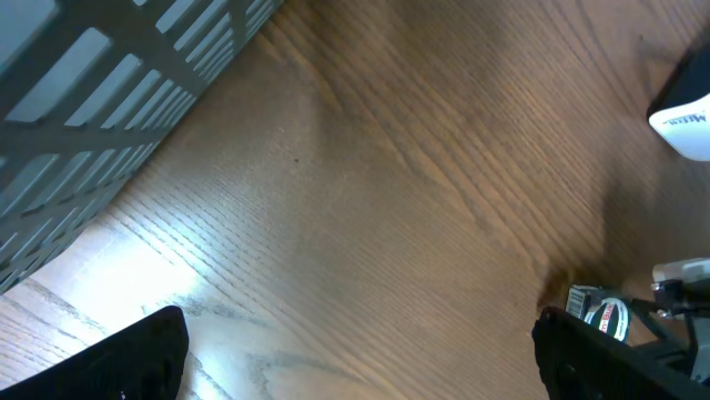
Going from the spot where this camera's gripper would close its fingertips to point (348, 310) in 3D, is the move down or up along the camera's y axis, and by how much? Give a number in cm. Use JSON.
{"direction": "down", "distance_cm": 6.5}

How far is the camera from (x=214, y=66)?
23.3 cm

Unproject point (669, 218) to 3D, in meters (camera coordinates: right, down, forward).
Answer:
(0.353, 0.019, 0.403)

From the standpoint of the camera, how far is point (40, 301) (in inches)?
10.53

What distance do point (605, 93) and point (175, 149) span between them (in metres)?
0.405

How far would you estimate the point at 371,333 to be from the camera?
0.334m

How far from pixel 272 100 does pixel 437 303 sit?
0.780ft

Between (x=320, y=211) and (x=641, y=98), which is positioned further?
(x=641, y=98)

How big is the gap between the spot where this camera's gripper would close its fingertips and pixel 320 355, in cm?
25.5

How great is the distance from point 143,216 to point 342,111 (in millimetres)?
177

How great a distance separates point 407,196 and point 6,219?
26.1cm

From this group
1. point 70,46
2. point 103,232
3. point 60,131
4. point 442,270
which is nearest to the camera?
point 70,46

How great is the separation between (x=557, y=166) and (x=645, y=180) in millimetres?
117

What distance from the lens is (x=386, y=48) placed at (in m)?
0.303

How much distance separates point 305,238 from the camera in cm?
30.8

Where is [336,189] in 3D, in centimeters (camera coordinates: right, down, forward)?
(-1.8, -1.0, 30.9)

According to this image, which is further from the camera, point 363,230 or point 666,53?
point 666,53

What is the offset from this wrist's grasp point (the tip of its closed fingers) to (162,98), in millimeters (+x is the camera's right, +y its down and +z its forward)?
(-100, -87, 89)

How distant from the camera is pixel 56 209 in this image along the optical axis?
16.4 centimetres

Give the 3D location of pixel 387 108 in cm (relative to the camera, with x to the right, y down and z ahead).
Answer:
(2.6, -8.0, 31.0)

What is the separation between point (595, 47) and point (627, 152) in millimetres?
116

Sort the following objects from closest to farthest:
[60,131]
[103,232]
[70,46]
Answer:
[70,46]
[60,131]
[103,232]

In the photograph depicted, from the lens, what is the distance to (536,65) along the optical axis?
1.112 feet

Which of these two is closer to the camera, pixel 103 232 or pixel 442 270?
pixel 103 232

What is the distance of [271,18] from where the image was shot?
0.914 ft

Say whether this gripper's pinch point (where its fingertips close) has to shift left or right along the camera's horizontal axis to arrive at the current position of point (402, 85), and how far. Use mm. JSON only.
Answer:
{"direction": "right", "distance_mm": 39}

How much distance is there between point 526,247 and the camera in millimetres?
361
